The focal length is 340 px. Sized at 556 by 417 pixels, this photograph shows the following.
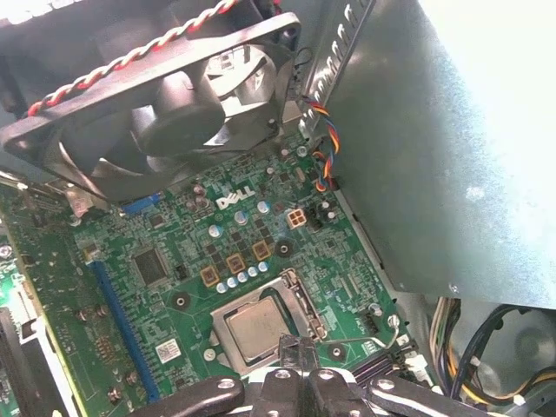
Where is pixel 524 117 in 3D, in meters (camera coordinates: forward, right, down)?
(0.106, 0.076, -0.030)

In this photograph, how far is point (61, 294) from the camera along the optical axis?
0.544ft

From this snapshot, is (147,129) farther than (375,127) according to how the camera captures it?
No

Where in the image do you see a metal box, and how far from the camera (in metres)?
[452, 130], 0.124 metres

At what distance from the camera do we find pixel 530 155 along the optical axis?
10.4cm

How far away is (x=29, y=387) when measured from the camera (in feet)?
0.645

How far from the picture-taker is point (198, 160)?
0.188 meters

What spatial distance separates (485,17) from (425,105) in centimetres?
3.2

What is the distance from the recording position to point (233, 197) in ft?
0.782

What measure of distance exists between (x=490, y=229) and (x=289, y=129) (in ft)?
0.473

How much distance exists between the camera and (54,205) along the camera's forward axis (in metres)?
0.204

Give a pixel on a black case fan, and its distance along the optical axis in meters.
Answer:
(166, 104), 0.123 meters

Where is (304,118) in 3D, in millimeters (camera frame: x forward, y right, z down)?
(254, 19, -70)

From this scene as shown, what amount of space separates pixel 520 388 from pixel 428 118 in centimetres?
20.4

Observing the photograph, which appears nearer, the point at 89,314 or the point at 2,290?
the point at 89,314

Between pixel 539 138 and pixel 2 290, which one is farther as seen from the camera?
pixel 2 290

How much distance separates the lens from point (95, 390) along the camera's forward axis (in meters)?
0.156

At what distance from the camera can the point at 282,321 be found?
0.724 ft

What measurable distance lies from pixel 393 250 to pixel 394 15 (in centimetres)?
13.9
